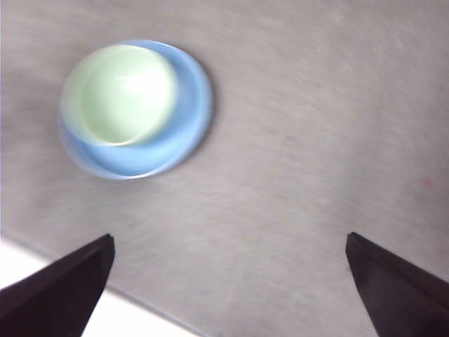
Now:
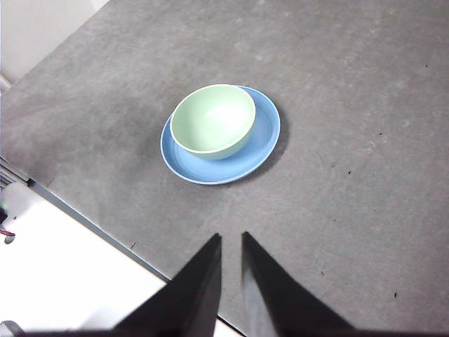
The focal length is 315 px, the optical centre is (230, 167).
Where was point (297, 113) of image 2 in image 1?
[225, 69]
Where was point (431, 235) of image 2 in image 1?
[378, 197]
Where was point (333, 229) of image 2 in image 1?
[280, 207]
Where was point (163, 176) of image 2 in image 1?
[80, 172]
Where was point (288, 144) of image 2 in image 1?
[219, 111]
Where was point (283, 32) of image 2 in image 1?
out of view
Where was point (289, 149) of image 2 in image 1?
[221, 117]
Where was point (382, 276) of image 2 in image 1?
[332, 250]
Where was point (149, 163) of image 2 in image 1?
[59, 157]
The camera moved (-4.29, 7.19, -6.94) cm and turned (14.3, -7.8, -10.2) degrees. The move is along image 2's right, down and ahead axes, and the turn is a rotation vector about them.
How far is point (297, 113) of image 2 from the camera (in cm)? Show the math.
Match in image 1: (225, 69)
Lens distortion: small
Without the rotation = (225, 69) rotated by (-14.3, 7.8, 10.2) degrees = (277, 154)
Shift in y = 154 - 113 = 41 px
Pixels from centre = 154 - 167 = -13 px
Depth = (focal length * move down - pixels from centre * move ahead) / shift = (315 * 7.19 - (-13) * (-6.94)) / 41 = (2264.85 - 90.22) / 41 = 2174.63 / 41 = 53.0 cm
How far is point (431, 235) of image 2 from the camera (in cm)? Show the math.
Match in image 1: (378, 197)
Lens distortion: small
Without the rotation = (378, 197) rotated by (-14.3, 7.8, 10.2) degrees = (431, 321)
Shift in y = 321 - 235 = 86 px
Pixels from centre = 321 - 167 = 154 px
Depth = (focal length * move down - pixels from centre * move ahead) / shift = (315 * 7.19 - 154 * (-6.94)) / 86 = (2264.85 - (-1068.76)) / 86 = 3333.61 / 86 = 38.8 cm
